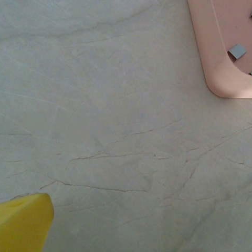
### Q: Based on the wrist camera image, which vertical direction must the end effector shift to point directly at the tray @ (215,63)? Tell me briefly.
Go up.

### Lateral offset direction of the tray @ (215,63) relative to the TCP: left or right? Tell me briefly.
I'm going with right.

### How far does the hand have to reach forward to get level with the tray @ (215,63)? Round it. Tell me briefly.
4 in.

